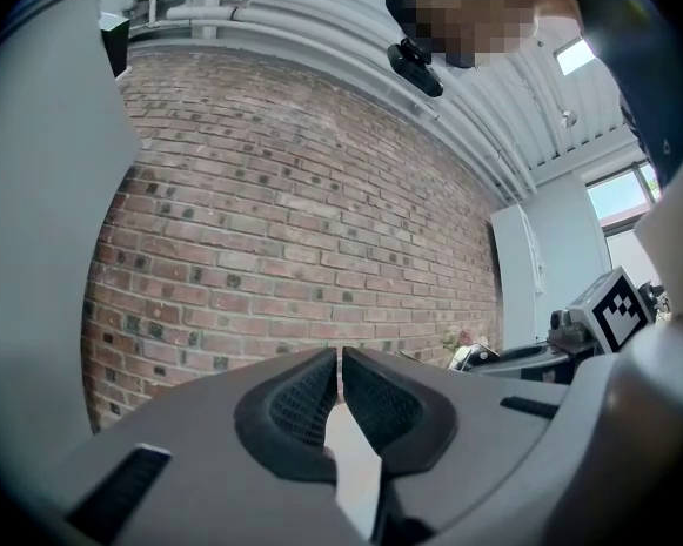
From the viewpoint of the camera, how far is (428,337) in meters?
0.78

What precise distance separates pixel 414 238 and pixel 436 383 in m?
0.86

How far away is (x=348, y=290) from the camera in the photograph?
2.076ft

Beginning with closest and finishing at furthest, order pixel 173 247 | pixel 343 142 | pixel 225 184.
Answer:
pixel 173 247 → pixel 225 184 → pixel 343 142

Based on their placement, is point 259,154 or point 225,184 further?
point 259,154

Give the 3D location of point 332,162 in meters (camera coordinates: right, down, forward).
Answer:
(-0.040, -0.480, 0.688)

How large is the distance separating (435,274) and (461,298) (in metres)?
0.28

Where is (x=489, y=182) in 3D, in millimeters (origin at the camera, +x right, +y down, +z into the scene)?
(1789, -1058, 1616)

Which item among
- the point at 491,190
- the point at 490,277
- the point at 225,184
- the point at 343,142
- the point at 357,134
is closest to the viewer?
the point at 225,184

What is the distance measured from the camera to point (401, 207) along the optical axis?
827 millimetres

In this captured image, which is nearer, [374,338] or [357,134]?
[374,338]

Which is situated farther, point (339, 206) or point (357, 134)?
point (357, 134)

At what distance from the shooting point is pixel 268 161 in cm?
56.5

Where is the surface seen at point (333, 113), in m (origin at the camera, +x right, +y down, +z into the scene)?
(-0.042, -0.862, 0.749)

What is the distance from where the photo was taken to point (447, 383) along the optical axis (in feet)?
0.19

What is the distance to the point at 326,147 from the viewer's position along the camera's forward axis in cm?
68.7

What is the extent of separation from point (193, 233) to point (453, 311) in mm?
1207

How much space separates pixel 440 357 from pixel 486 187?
194.3cm

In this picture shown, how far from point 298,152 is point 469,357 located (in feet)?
2.67

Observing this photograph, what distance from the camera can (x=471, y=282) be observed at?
1032mm

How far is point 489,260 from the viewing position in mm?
1225

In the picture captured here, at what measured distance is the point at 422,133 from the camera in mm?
1131

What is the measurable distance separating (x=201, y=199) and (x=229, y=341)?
1.483ft
